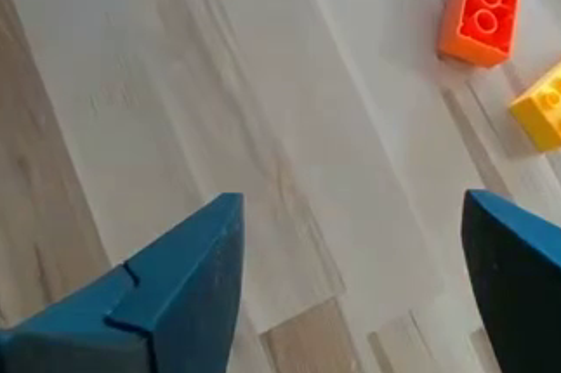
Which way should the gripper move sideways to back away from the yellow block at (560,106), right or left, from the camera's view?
left
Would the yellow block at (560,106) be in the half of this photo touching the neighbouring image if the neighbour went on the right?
yes
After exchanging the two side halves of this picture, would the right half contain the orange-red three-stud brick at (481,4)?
no
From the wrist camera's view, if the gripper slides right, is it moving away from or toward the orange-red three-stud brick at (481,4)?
toward
